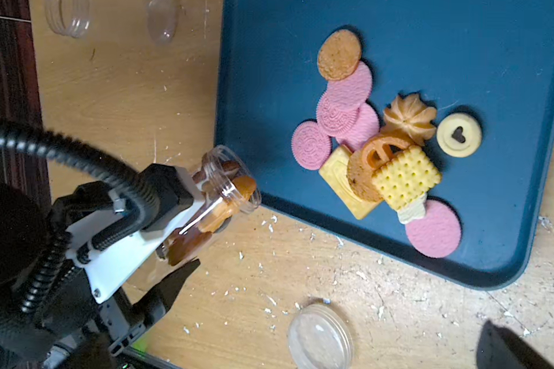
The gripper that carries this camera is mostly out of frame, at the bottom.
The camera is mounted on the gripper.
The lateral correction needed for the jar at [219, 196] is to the left.
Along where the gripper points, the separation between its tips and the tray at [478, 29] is 21.5 centimeters.
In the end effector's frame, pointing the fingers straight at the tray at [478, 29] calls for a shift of 13.1 centimeters to the right and 2.6 centimeters up.
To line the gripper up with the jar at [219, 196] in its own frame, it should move 5.6 centimeters to the left and 8.4 centimeters down.
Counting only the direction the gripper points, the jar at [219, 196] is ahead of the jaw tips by 17.8 centimeters.
